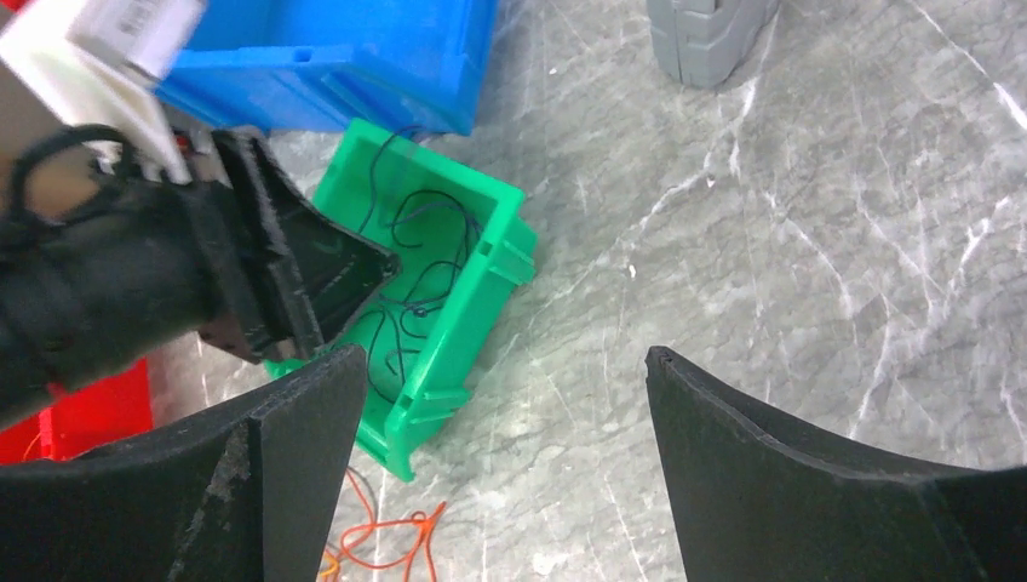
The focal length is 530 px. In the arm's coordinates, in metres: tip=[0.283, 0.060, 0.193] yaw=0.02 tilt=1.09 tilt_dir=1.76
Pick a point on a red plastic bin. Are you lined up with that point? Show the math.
Red plastic bin: at (101, 415)
Going straight down, the gripper lands at: (609, 375)
Gap right in the picture ≈ -0.358 m
Gap up in the picture ≈ -0.029 m
Picture right, in the arm's axes = (cos(yaw), sin(yaw)) = (cos(0.02), sin(0.02)) = (1.000, 0.020)
Picture up, in the arm's axes = (-sin(yaw), cos(yaw)) = (-0.020, 1.000)
Move = gap right × picture right + gap up × picture up = -0.358 × (1.000, 0.020) + (-0.029) × (-0.020, 1.000) = (-0.357, -0.036) m
New position = tip + move = (0.283, 0.060) + (-0.357, -0.036) = (-0.074, 0.024) m
Distance to move = √((-0.357)² + (-0.036)²) = 0.359 m
Lined up (within 0.02 m)? 0.359 ≥ 0.02, so no
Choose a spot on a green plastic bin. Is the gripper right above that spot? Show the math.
Green plastic bin: at (401, 423)
Going straight down, the gripper lands at: (609, 375)
Gap right in the picture ≈ -0.095 m
Gap up in the picture ≈ -0.027 m
Picture right, in the arm's axes = (cos(yaw), sin(yaw)) = (cos(0.02), sin(0.02)) = (1.000, 0.020)
Picture up, in the arm's axes = (-sin(yaw), cos(yaw)) = (-0.020, 1.000)
Move = gap right × picture right + gap up × picture up = -0.095 × (1.000, 0.020) + (-0.027) × (-0.020, 1.000) = (-0.094, -0.029) m
New position = tip + move = (0.283, 0.060) + (-0.094, -0.029) = (0.189, 0.031) m
Distance to move = √((-0.094)² + (-0.029)²) = 0.098 m
Lined up (within 0.02 m)? 0.098 ≥ 0.02, so no
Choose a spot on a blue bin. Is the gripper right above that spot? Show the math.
Blue bin: at (290, 63)
Going straight down, the gripper lands at: (609, 375)
Gap right in the picture ≈ -0.151 m
Gap up in the picture ≈ 0.166 m
Picture right, in the arm's axes = (cos(yaw), sin(yaw)) = (cos(0.02), sin(0.02)) = (1.000, 0.020)
Picture up, in the arm's axes = (-sin(yaw), cos(yaw)) = (-0.020, 1.000)
Move = gap right × picture right + gap up × picture up = -0.151 × (1.000, 0.020) + 0.166 × (-0.020, 1.000) = (-0.154, 0.163) m
New position = tip + move = (0.283, 0.060) + (-0.154, 0.163) = (0.129, 0.223) m
Distance to move = √((-0.154)² + 0.163²) = 0.224 m
Lined up (within 0.02 m)? 0.224 ≥ 0.02, so no
